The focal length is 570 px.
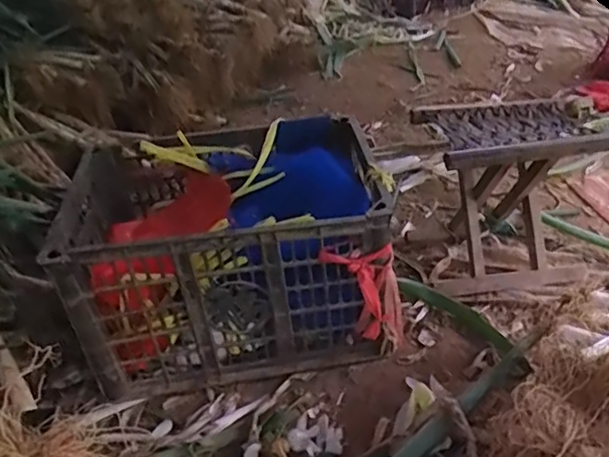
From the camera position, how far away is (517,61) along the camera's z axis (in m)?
1.91

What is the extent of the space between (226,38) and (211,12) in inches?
6.80

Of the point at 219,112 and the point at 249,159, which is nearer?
the point at 249,159

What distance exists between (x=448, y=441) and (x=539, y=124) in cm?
59.0

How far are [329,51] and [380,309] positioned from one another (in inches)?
55.85

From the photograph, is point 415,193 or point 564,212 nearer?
point 564,212

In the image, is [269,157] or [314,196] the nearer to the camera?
[314,196]

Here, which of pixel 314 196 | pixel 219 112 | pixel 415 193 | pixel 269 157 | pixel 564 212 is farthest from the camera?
pixel 219 112

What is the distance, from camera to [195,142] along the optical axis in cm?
103.8

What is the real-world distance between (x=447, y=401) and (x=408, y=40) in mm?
1705

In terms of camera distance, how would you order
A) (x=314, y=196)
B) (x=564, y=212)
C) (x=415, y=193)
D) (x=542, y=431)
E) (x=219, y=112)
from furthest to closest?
(x=219, y=112) → (x=415, y=193) → (x=564, y=212) → (x=314, y=196) → (x=542, y=431)

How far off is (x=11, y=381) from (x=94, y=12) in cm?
116.9

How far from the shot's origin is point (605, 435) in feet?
1.93

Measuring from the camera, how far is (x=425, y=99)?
1728 millimetres

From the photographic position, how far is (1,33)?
1.19 meters

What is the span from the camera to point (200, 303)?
0.87m

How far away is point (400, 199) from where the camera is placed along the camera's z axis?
1.32 m

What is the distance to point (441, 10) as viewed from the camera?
94.22 inches

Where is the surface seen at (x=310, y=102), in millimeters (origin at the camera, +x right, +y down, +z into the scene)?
(18, -394, 1787)

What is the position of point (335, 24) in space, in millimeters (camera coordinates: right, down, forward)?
(128, -824, 2306)

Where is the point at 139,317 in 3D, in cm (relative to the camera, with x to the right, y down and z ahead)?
(-24.6, 13.3, 86.6)

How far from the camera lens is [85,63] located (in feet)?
4.87

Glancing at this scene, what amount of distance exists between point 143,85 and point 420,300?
0.99 metres
